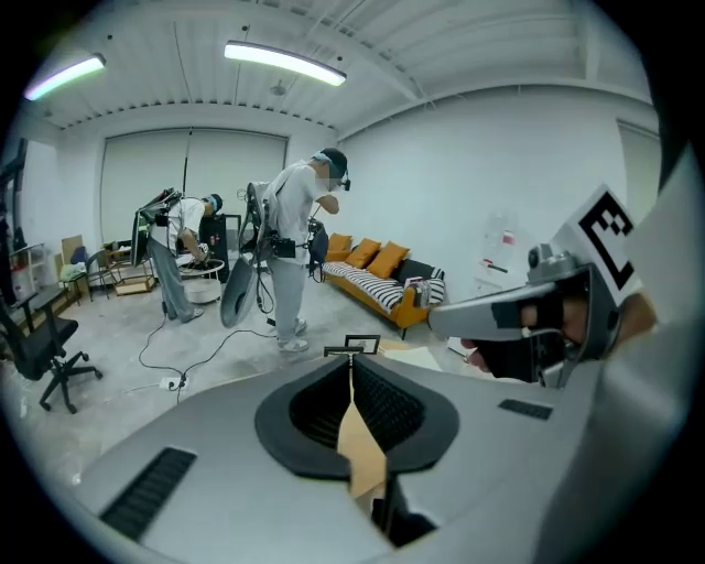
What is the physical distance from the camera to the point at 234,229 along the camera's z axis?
7.246ft

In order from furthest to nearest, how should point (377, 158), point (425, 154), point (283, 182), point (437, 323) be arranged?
point (377, 158) > point (425, 154) > point (283, 182) > point (437, 323)

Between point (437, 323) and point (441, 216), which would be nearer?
point (437, 323)

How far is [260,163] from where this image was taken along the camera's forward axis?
7.649ft

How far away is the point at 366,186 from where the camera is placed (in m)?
2.436

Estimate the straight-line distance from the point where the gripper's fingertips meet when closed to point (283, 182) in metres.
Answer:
0.916

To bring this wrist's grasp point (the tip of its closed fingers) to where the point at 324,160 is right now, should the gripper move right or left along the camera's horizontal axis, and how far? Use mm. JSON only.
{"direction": "left", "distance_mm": 139}

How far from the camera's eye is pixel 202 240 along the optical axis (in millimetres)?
1880

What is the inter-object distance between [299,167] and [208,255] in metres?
1.303

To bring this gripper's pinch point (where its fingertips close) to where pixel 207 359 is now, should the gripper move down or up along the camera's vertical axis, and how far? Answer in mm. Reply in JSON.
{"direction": "down", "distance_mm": 578}

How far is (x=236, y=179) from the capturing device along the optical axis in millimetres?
2199

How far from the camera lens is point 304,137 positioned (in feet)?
7.953

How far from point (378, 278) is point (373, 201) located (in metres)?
1.217

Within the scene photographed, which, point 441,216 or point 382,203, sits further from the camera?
point 382,203

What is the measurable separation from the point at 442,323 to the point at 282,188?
913 mm

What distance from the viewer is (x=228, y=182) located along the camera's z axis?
2146 mm

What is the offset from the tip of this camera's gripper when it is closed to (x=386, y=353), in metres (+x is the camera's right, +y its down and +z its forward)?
(0.154, 0.279, 0.556)

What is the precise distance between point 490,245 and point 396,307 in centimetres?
95.2

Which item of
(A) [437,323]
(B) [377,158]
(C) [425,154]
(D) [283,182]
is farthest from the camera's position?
(B) [377,158]

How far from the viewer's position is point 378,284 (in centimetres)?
176.9

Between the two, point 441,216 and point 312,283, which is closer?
point 441,216

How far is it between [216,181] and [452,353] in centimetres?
386.2

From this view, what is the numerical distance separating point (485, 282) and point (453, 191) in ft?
3.235

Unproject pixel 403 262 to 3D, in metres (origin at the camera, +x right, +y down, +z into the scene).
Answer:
(0.689, -0.164, 2.006)

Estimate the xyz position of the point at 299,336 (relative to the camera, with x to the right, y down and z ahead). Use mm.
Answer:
(-440, 544, 1401)

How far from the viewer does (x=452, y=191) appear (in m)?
1.442

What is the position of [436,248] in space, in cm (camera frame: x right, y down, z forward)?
(97.1, -30.2, 168.6)
